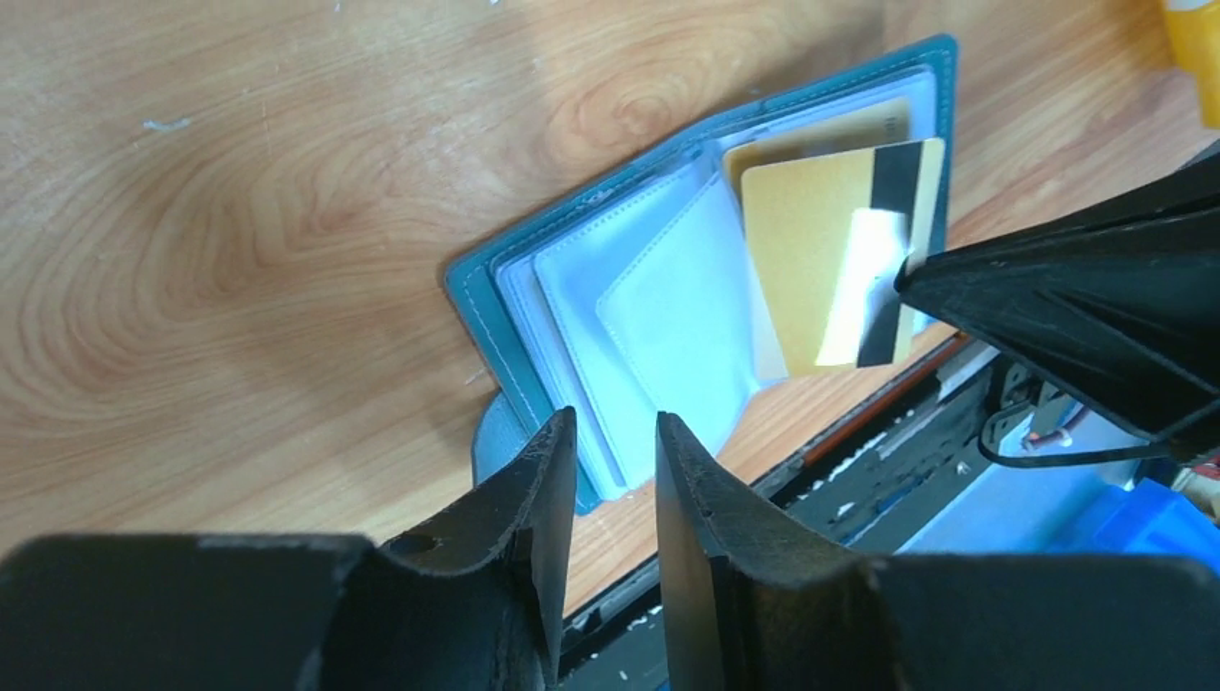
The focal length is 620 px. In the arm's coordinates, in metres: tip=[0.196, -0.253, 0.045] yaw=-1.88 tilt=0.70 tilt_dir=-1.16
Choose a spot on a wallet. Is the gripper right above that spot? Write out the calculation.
Wallet: at (603, 295)
Spot straight below the gripper: (559, 376)
Offset right in the image ≈ 0.012 m
Offset up in the image ≈ 0.022 m
Image right, in the arm's axes = (cos(yaw), sin(yaw)) = (cos(-1.88), sin(-1.88)) = (-0.304, -0.953)
Image up, in the arm's axes = (-sin(yaw), cos(yaw)) = (0.953, -0.304)
Move = offset right × image right + offset up × image up = 0.012 × (-0.304, -0.953) + 0.022 × (0.953, -0.304) = (0.017, -0.018) m
New position = tip + move = (0.196, -0.253) + (0.017, -0.018) = (0.213, -0.271) m
Length of the move = √(0.017² + (-0.018)²) = 0.025 m
Lined up (within 0.02 m)? 0.025 ≥ 0.02, so no
